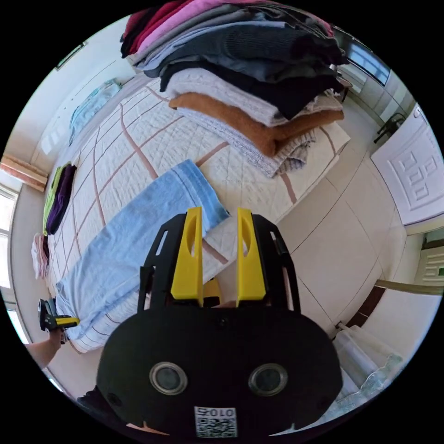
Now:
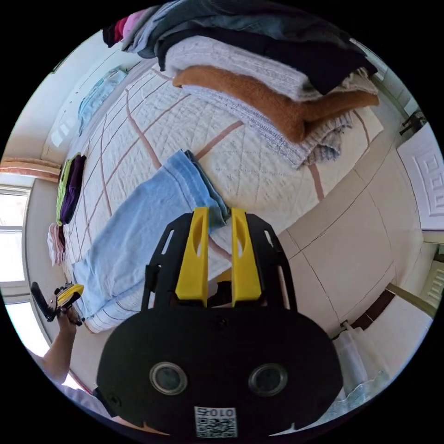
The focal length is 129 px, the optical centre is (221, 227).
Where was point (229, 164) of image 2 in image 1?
[218, 176]
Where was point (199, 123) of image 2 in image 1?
[192, 142]
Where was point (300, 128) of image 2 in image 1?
[272, 146]
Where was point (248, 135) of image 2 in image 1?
[232, 153]
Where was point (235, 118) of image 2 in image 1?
[222, 139]
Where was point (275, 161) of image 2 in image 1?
[254, 173]
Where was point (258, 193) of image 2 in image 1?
[242, 198]
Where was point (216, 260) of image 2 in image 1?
[208, 260]
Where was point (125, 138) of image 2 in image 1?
[120, 151]
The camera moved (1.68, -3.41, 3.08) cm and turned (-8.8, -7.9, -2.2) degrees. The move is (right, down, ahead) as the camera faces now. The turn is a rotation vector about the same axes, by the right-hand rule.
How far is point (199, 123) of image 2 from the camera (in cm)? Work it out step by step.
In image 1: (192, 142)
Lens distortion: too large to triangulate
Depth: about 19.6 cm
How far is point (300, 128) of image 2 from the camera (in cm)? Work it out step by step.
In image 1: (272, 146)
Lens distortion: too large to triangulate
Depth: about 9.4 cm
